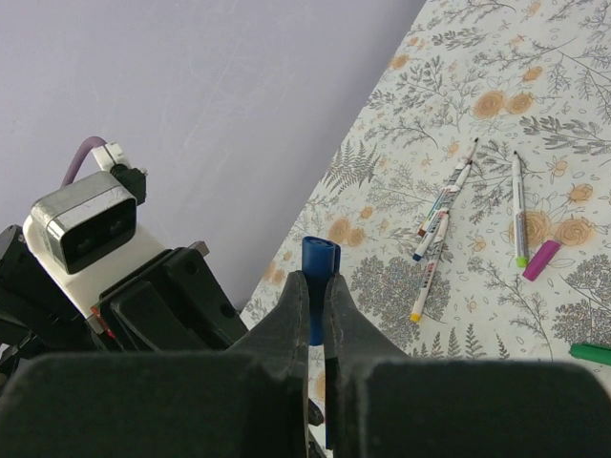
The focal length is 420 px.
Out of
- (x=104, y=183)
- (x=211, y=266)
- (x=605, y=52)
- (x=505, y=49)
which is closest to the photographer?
(x=104, y=183)

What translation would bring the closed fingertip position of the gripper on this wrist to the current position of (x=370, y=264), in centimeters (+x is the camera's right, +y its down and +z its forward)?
(8.2, 2.8, 39.5)

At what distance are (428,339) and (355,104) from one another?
463mm

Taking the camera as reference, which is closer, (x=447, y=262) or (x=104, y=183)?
(x=104, y=183)

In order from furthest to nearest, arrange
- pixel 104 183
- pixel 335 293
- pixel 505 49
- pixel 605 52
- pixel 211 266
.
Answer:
pixel 211 266 → pixel 505 49 → pixel 605 52 → pixel 104 183 → pixel 335 293

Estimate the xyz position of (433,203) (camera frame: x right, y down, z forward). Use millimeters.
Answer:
(154, -30, 491)

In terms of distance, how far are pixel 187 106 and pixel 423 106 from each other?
34.7 cm

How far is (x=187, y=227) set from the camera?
68.9 cm

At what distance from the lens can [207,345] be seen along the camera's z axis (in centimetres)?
23.1

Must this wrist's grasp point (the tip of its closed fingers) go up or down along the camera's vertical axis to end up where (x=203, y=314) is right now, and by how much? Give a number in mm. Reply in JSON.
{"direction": "down", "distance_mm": 29}

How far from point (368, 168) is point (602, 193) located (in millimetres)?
324

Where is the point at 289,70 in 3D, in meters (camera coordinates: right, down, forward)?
(-0.025, -0.258, 0.676)

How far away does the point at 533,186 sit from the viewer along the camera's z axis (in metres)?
0.414

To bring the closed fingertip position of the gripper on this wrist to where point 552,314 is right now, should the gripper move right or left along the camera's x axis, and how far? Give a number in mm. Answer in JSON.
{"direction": "right", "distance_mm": 213}

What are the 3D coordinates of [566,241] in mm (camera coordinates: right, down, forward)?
(240, 12, 368)

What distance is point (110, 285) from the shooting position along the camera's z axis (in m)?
0.234

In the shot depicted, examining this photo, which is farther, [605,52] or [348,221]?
[348,221]

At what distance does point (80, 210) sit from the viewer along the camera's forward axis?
0.666 feet

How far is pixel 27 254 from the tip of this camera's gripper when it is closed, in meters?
0.210

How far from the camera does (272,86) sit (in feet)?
2.204

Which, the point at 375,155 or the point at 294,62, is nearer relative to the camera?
the point at 375,155

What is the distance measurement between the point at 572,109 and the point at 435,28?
0.987ft

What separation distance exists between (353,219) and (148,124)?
330mm

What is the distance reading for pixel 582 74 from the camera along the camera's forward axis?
0.420 m

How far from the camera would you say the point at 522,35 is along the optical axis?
0.503m

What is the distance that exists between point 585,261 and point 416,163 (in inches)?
9.97

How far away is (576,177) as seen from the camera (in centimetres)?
38.4
